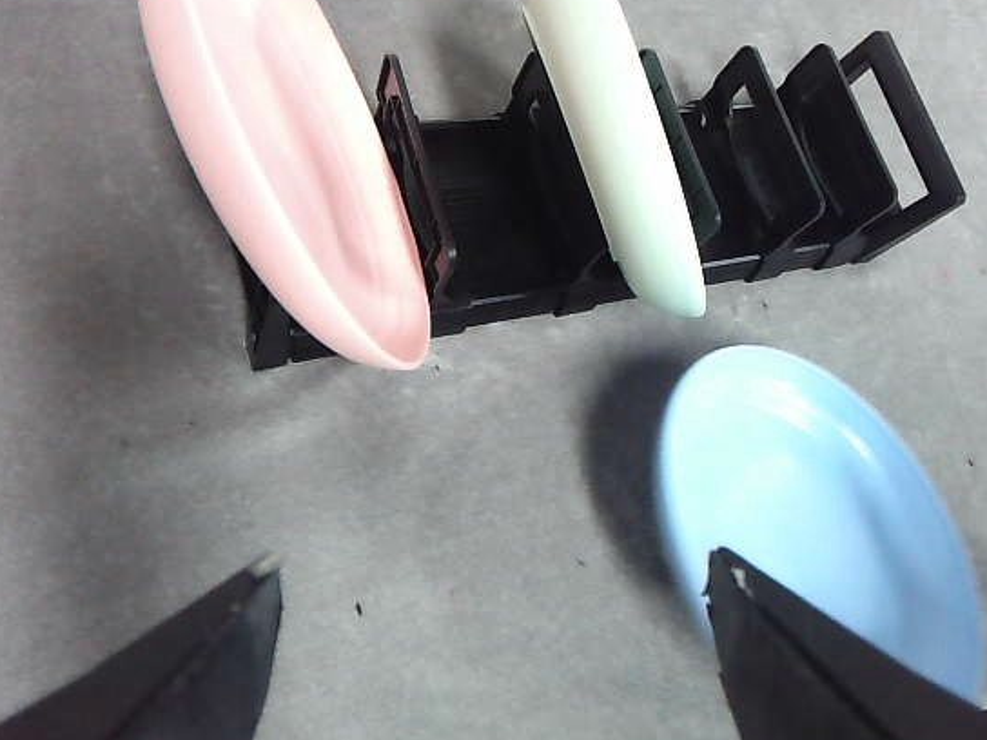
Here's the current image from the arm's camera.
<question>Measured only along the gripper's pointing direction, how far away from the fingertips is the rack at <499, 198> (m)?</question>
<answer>0.346m</answer>
